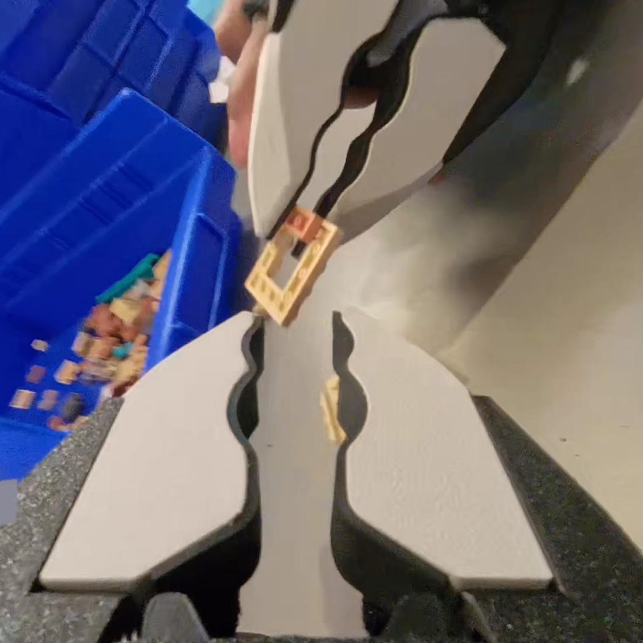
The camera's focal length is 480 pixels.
Measured from the camera, the spot at pixel (591,83) is 213 millimetres away.
The range from the camera to the spot at pixel (119,621) is 57 millimetres.
The distance separating the spot at pixel (175,363) and the spot at pixel (511,451) is roughly 68 millimetres.
